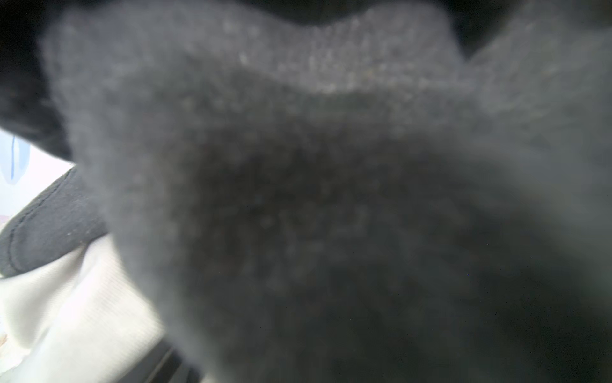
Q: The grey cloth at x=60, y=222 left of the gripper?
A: yes
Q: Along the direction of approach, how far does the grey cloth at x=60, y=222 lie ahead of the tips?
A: 1.2 in
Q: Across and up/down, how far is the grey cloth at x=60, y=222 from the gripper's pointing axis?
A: left: 4.6 in; up: 1.0 in
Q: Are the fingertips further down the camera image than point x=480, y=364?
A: no
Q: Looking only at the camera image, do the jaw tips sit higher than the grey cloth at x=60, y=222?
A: no
